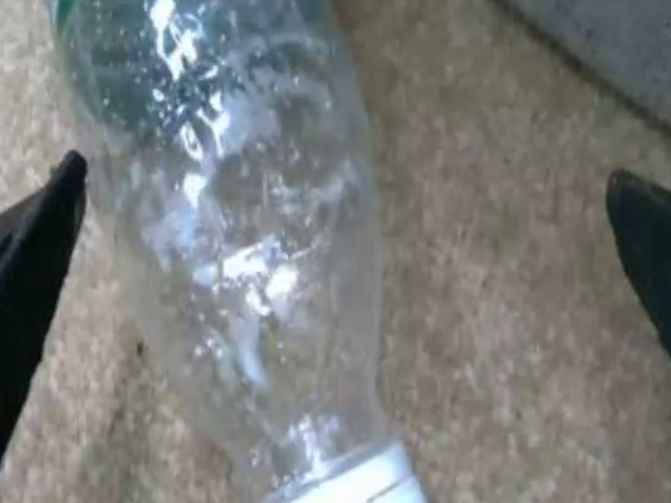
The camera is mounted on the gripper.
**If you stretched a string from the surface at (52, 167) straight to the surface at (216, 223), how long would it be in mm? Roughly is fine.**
81 millimetres.

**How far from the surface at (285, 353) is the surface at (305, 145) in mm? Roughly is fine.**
28 millimetres.

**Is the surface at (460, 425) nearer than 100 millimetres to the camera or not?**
Nope.

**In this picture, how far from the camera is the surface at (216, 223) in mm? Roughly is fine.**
106 millimetres.

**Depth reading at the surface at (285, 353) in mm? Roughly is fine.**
106 millimetres.

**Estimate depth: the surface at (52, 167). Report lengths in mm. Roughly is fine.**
163 millimetres.

